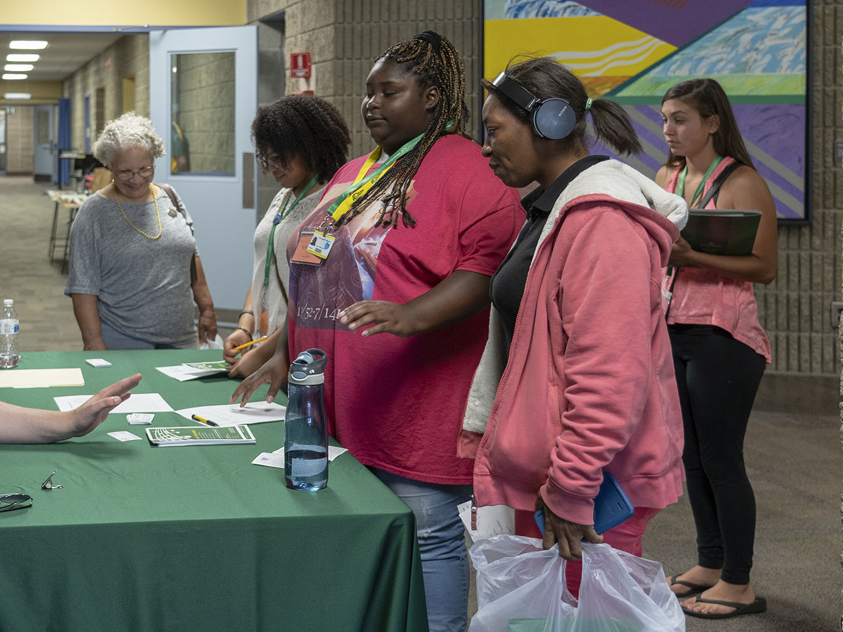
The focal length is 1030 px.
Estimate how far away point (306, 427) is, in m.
1.863
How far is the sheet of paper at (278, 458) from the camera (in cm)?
199.9
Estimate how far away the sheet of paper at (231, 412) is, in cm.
240.2
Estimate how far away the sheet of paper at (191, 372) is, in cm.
286.9
